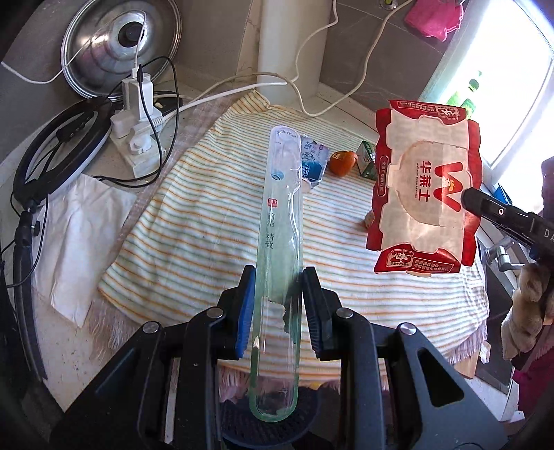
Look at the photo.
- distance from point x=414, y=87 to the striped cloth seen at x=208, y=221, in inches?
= 23.8
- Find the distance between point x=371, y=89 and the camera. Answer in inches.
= 19.2
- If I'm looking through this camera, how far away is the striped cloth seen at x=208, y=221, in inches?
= 9.3
